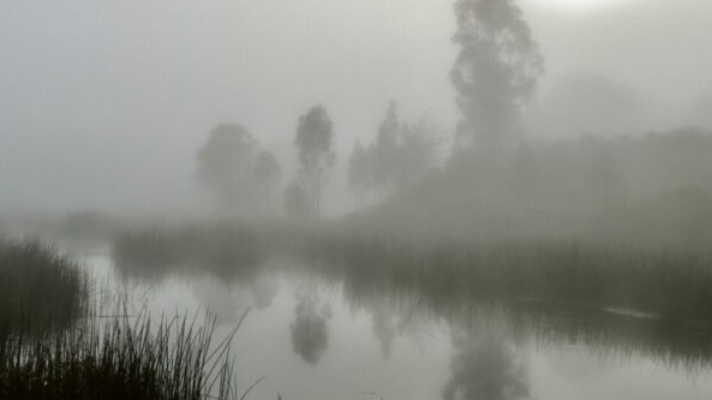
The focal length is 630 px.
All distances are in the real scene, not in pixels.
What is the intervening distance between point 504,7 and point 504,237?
52.6ft

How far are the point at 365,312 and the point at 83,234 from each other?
20514 millimetres

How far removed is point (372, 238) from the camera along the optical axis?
21503 millimetres

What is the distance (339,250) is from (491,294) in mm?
7552

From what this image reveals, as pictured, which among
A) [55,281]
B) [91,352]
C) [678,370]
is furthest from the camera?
[55,281]

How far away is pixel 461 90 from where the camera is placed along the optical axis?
32.2 m

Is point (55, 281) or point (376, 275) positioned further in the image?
point (376, 275)

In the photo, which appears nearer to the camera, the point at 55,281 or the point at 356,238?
the point at 55,281

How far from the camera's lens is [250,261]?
760 inches

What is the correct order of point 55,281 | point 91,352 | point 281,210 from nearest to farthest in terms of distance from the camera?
point 91,352 → point 55,281 → point 281,210

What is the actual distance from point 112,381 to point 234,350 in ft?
12.5

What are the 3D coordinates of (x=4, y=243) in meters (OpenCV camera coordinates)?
(-8.42, 1.05, 14.14)

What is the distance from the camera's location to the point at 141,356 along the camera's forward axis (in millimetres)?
4895

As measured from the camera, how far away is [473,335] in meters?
9.82

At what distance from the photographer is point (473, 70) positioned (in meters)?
31.9

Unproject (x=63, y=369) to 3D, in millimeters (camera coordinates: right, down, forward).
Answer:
(-2296, 1330, 4713)

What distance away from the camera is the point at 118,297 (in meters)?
10.3

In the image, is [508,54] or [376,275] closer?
[376,275]

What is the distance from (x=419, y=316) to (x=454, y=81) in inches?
907

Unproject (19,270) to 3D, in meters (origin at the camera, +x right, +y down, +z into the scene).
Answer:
(-5.70, 1.21, 10.05)

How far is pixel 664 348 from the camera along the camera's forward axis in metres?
9.25

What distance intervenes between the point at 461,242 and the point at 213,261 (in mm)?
7553

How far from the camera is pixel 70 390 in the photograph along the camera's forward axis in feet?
13.6
